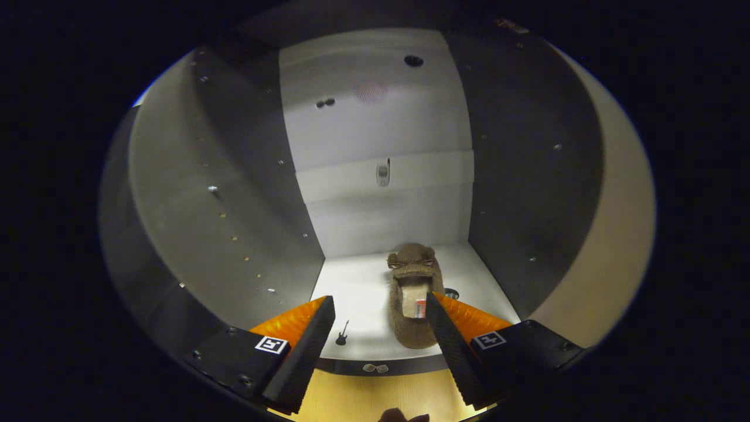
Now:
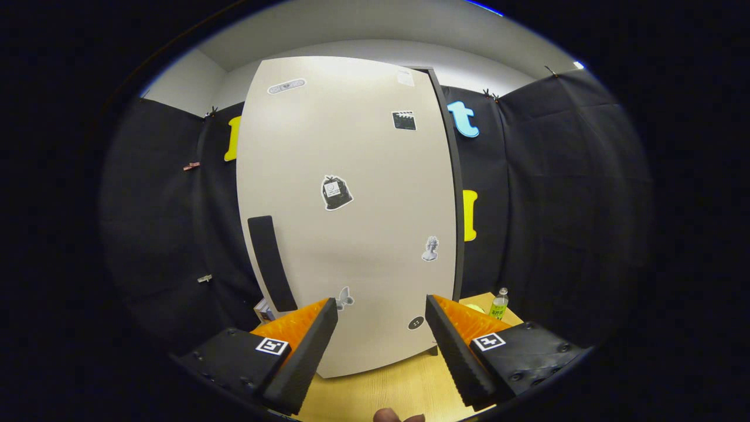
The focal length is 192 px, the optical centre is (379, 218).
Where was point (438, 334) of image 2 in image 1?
on the gripper
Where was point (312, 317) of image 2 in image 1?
on the gripper
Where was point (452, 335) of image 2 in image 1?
on the gripper
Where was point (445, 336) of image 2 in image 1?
on the gripper
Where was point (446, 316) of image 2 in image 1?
on the gripper
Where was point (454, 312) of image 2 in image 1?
on the gripper
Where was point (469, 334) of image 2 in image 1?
on the gripper
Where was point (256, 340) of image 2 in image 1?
on the gripper
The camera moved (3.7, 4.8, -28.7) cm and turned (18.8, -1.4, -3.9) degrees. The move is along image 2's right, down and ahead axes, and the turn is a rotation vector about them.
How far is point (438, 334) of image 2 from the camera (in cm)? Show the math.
Same point in image 1: it moves with the camera, so can't triangulate
Depth by eye ≈ 10.4 cm
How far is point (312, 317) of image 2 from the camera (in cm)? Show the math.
Same point in image 1: it moves with the camera, so can't triangulate
Depth by eye ≈ 11.0 cm
